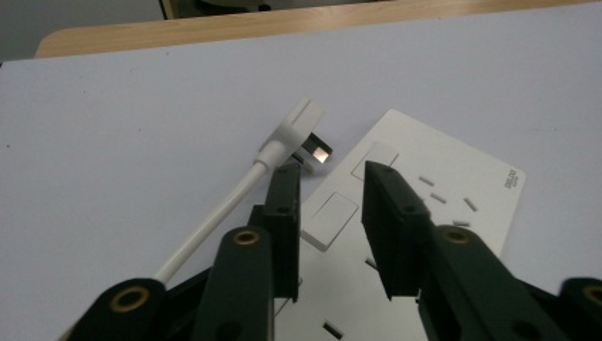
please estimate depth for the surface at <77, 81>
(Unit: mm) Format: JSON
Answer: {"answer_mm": 234}
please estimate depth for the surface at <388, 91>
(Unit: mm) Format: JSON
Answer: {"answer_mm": 247}
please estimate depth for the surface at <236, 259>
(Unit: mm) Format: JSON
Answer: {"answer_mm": 63}
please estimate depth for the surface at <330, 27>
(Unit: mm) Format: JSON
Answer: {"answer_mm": 347}
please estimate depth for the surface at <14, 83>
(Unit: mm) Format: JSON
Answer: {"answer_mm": 228}
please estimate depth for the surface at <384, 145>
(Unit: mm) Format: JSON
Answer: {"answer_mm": 171}
